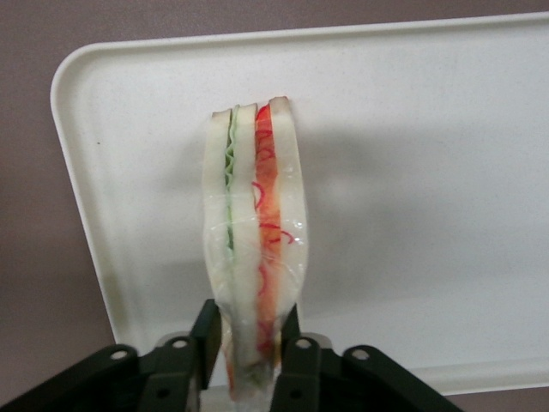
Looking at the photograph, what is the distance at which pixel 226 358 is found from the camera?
14.3 centimetres

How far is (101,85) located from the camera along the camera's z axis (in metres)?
0.191

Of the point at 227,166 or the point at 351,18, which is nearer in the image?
the point at 227,166

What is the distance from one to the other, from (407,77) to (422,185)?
2.71 inches

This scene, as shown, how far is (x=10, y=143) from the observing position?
0.202 m

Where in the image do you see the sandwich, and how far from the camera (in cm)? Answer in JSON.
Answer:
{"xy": [254, 249], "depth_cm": 13.1}

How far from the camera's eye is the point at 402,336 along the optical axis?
0.842ft

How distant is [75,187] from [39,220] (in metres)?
0.045

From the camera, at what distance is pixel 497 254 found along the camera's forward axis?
0.237 m

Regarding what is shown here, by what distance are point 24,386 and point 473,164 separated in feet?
1.210

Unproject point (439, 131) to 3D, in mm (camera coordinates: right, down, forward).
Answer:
(102, -49, 207)

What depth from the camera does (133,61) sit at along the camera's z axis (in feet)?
0.615

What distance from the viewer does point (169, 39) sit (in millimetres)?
181

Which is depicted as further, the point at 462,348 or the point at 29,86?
the point at 462,348

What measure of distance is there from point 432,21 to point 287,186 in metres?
0.132

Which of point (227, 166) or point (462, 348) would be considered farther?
point (462, 348)

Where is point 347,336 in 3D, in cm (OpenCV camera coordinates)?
(5.4, 9.6, 25.4)

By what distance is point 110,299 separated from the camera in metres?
0.228
